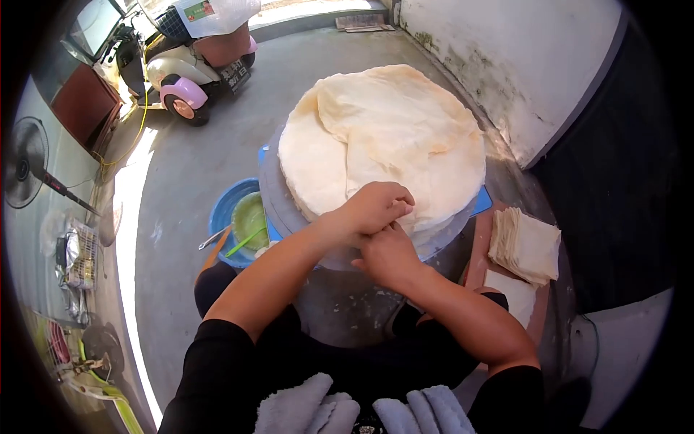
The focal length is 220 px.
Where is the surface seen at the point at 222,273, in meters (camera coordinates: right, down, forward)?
(-0.254, 0.140, 0.392)

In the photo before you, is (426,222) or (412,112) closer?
(426,222)

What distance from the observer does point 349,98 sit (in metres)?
0.592

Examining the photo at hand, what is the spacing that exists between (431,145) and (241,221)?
0.724 metres

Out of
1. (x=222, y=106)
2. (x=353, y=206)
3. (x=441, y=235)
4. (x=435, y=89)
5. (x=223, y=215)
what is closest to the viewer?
(x=353, y=206)

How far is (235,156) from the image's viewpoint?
1018 mm

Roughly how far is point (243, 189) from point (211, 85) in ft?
2.815

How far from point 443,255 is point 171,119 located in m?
1.959

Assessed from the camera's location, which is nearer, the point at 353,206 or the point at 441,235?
the point at 353,206

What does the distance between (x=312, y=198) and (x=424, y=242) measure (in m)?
0.272

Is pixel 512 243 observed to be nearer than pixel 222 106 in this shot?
Yes

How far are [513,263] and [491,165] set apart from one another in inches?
27.35

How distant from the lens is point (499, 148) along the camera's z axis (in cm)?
102.8

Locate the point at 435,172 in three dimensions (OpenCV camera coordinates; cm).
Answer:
(20.5, -7.5, 47.9)

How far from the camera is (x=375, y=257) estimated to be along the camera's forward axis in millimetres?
339

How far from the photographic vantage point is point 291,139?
0.508 metres

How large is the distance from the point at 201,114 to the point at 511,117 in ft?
5.873

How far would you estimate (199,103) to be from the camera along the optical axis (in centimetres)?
96.7

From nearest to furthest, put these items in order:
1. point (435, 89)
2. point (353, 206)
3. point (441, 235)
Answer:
point (353, 206)
point (441, 235)
point (435, 89)

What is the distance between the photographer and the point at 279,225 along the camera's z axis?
0.534 m

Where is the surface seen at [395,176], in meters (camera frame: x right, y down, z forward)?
(0.107, -0.061, 0.468)

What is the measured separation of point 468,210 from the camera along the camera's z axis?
51.7 centimetres

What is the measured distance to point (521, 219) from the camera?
21.13 inches
